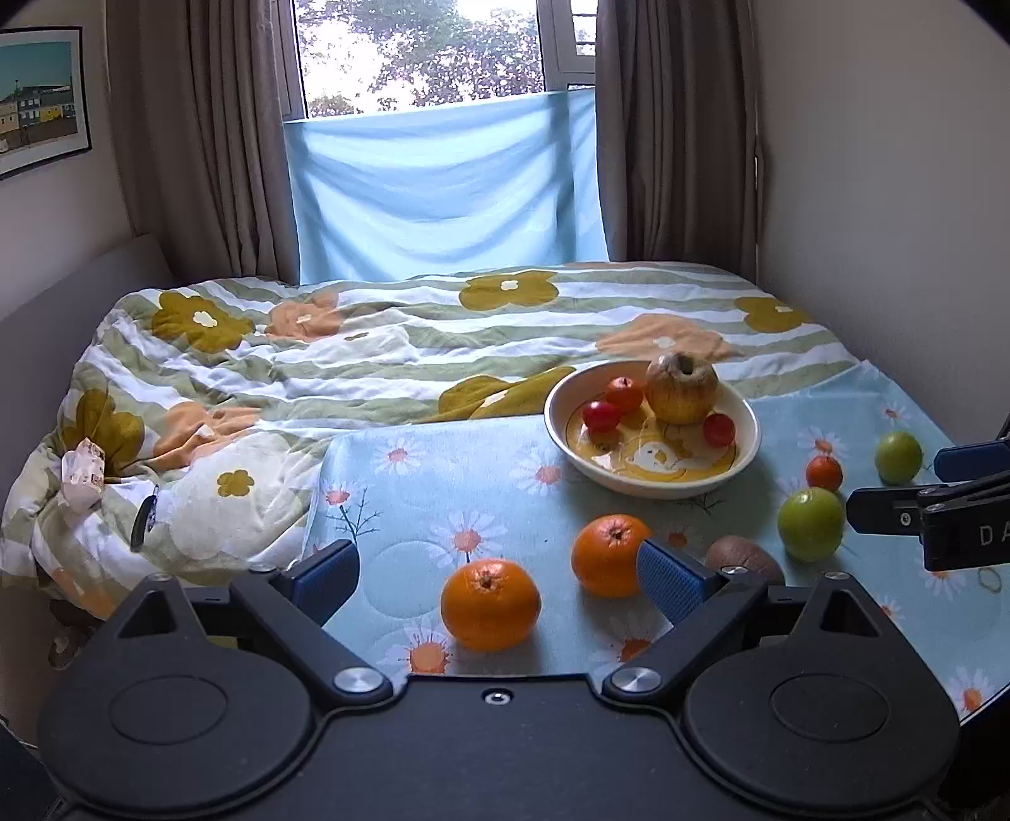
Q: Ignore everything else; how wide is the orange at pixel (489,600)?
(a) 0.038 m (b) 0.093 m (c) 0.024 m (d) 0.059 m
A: (d)
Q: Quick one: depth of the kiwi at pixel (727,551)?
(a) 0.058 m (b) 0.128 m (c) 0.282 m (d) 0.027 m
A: (c)
